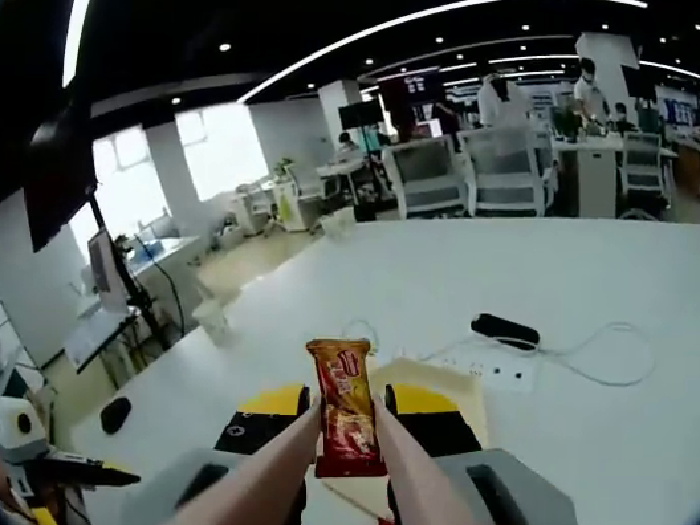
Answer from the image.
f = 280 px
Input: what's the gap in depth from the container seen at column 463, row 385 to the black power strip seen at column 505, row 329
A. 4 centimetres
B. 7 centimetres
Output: B
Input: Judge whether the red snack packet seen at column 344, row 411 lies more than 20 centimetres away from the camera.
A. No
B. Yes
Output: A
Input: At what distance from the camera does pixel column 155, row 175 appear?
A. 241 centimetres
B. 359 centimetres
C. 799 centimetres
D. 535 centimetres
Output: B
